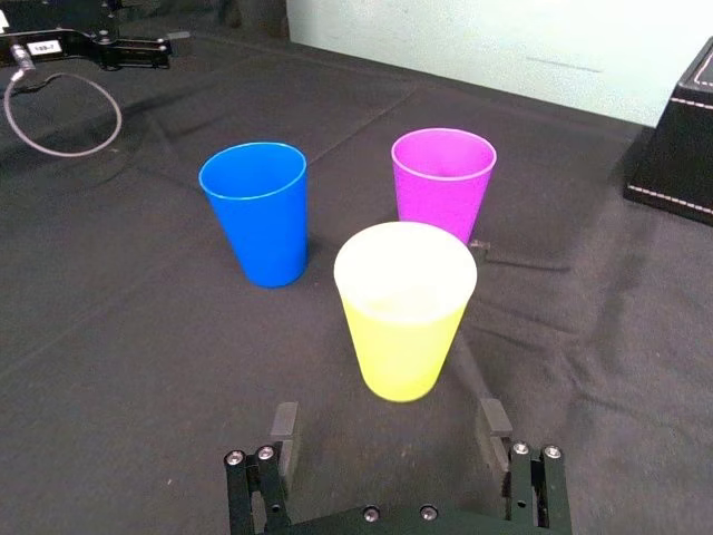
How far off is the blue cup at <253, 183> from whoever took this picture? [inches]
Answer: 11.7 inches
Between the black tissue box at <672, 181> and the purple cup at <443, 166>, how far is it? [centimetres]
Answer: 18.6 centimetres
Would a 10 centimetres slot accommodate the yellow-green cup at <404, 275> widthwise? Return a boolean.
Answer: true
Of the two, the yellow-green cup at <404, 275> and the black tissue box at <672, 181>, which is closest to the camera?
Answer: the yellow-green cup
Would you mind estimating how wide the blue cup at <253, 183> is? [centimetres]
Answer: 5.4 centimetres
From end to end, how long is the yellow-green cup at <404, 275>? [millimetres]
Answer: 88 millimetres
